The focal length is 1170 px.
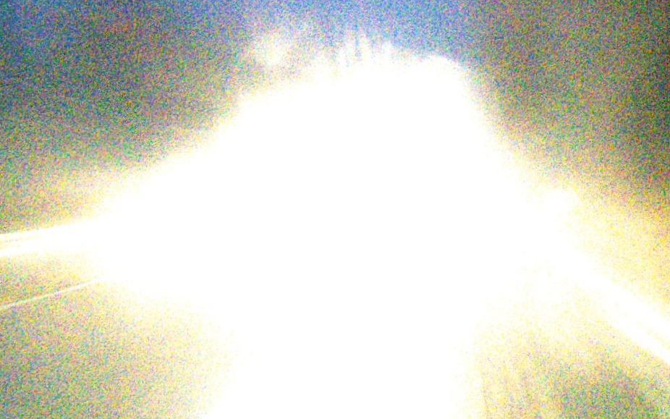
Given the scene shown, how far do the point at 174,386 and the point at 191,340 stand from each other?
105 inches

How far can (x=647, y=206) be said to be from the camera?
3063 centimetres

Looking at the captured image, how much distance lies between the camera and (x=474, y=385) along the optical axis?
900 centimetres

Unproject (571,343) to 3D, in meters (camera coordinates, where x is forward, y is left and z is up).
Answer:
(11.80, -2.42, -1.31)

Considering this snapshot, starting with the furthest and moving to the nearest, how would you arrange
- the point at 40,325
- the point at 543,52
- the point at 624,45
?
the point at 543,52 > the point at 624,45 > the point at 40,325

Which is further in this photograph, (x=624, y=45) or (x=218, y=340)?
(x=624, y=45)

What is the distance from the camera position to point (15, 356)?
35.4 feet

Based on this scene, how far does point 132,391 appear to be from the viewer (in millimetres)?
9080

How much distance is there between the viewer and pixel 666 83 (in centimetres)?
3414

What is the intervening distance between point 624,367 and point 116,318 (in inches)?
239

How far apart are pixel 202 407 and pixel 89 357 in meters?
2.71

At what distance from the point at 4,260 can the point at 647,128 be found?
27.6 metres

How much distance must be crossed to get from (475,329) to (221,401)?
502cm

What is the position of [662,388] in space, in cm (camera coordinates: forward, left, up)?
(881, -251, -132)

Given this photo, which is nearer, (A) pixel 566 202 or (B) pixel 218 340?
(B) pixel 218 340

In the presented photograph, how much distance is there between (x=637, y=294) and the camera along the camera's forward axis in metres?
15.2

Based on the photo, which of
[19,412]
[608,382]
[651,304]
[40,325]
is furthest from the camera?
[651,304]

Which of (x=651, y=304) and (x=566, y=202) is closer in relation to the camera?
(x=651, y=304)

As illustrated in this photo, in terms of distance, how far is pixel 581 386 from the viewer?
9044 mm

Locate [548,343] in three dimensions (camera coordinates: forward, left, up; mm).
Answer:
(11515, -2121, -1275)

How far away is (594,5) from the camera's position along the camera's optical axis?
127ft

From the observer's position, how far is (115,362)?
407 inches

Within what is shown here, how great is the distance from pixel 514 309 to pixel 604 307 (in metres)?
1.23
